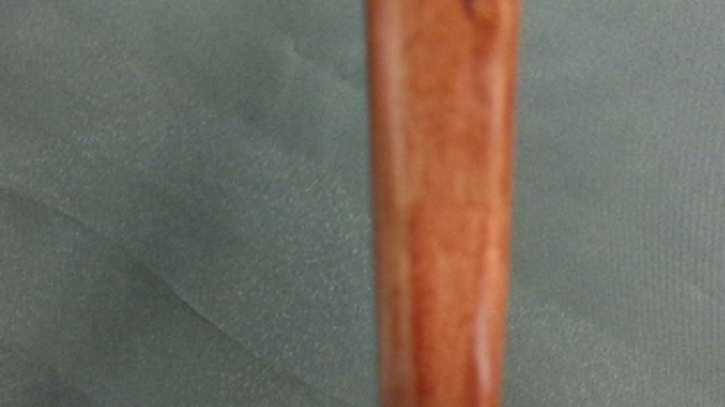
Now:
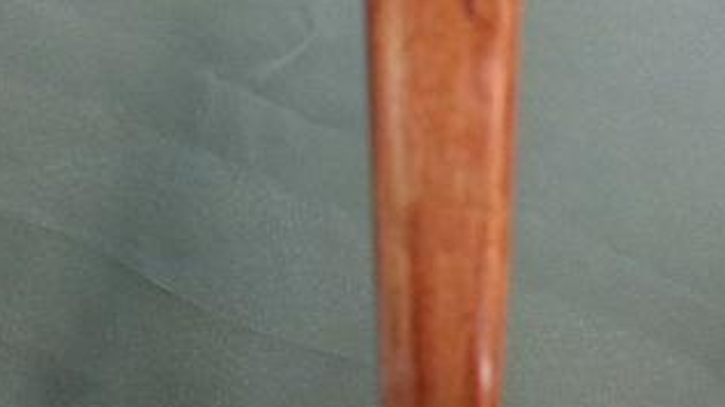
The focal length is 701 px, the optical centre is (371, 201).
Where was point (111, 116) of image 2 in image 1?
[158, 86]
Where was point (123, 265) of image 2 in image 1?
[149, 272]
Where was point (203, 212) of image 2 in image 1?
[255, 222]
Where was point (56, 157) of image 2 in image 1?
[85, 129]
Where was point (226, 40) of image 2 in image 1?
[316, 6]
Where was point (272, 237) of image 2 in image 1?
[337, 266]
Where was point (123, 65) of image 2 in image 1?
[181, 24]
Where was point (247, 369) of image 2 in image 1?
out of view
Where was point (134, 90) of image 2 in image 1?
[191, 58]
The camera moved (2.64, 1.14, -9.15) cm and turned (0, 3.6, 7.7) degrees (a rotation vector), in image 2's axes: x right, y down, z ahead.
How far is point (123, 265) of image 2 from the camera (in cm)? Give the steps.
Match in image 1: (149, 272)
Lens distortion: small
With the camera's turn undone = (149, 272) rotated by (0, -3.6, -7.7) degrees = (112, 306)
Parallax in y = 306 - 265 = 41 px
Pixels from centre = 306 - 201 = 105 px
Depth = (focal length · move down - pixels from centre · move ahead) / parallax = (701 · 1.14 - 105 · (-9.15)) / 41 = (799.14 - (-960.75)) / 41 = 1759.89 / 41 = 42.9 cm
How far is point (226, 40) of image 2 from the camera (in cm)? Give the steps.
Match in image 1: (316, 6)
Lens distortion: small
With the camera's turn undone = (316, 6) rotated by (0, -3.6, -7.7) degrees = (246, 17)
Parallax in y = 17 - 40 = -23 px
Pixels from centre = 17 - 201 = -184 px
Depth = (focal length · move down - pixels from centre · move ahead) / parallax = (701 · 1.14 - (-184) · (-9.15)) / (-23) = (799.14 - 1683.6) / (-23) = -884.46 / (-23) = 38.5 cm
